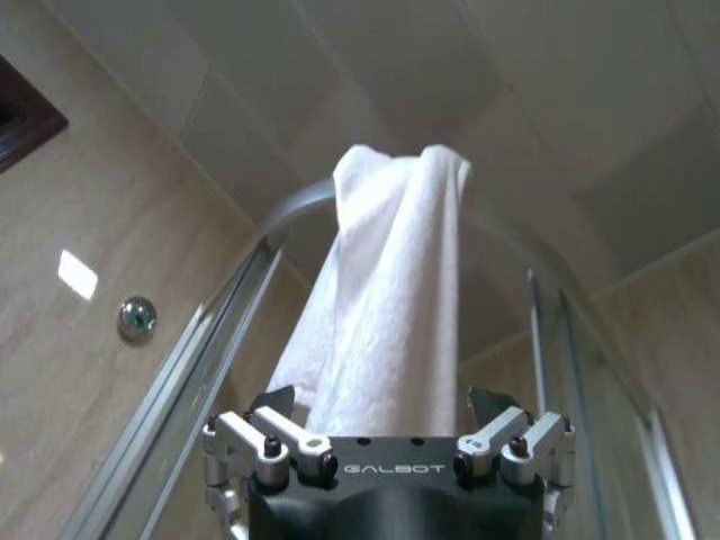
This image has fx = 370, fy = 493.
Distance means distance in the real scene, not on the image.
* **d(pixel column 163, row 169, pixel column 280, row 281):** 0.461 meters
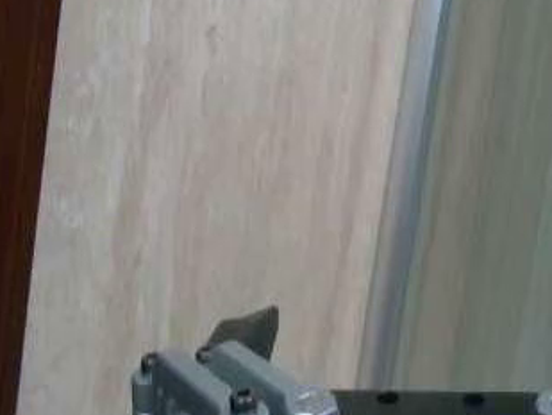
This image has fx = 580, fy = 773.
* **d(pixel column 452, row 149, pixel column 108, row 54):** 0.440 meters
